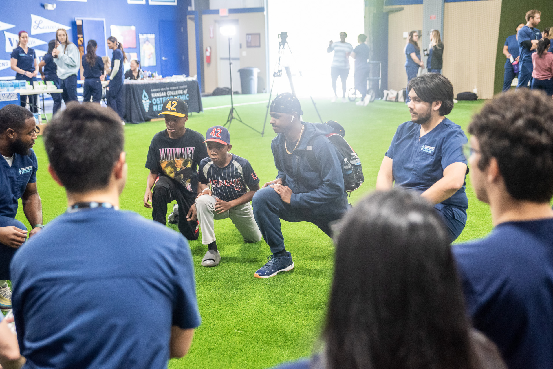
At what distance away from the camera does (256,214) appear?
3423 mm

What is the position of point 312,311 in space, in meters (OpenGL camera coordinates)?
(0.21, -0.75, -2.94)

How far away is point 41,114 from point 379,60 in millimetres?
9323

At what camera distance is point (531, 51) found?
9.18 meters

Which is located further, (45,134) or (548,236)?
(45,134)

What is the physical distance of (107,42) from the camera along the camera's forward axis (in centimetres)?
989

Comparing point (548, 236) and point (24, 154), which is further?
point (24, 154)

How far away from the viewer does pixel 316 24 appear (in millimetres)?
17262

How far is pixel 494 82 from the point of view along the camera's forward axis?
43.8ft

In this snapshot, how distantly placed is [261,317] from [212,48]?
56.7 feet

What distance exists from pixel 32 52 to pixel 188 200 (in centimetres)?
827

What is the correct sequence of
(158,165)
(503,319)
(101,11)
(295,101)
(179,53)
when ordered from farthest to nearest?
(179,53), (101,11), (158,165), (295,101), (503,319)

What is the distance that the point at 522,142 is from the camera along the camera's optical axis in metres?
1.12

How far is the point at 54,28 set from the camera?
46.5 feet

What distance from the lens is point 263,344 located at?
2.60 m

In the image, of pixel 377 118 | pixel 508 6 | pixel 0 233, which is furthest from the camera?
pixel 508 6

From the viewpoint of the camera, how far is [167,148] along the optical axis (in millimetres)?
4052

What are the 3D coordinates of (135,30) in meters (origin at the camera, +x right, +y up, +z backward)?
(-4.69, 5.10, -16.43)

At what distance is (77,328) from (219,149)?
2577mm

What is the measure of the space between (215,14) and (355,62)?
25.3ft

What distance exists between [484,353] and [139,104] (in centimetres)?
1060

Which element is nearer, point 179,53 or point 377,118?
point 377,118

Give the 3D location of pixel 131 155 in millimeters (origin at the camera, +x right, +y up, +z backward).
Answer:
(-2156, 434, -7355)
